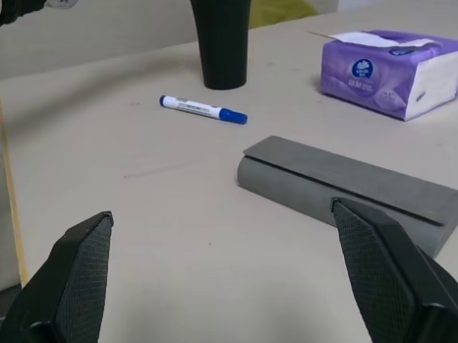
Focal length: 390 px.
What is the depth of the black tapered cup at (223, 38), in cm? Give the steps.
True size ≈ 6.4 cm
Edge pixels: (199, 38), (248, 38)
Size in the image = 248 − 199 = 49 px
Depth = focal length × true size ÷ size in the image = 390 × 6.4 ÷ 49 = 50.9 cm
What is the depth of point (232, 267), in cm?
25.6
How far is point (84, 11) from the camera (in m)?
0.98
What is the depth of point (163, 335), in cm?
21.7
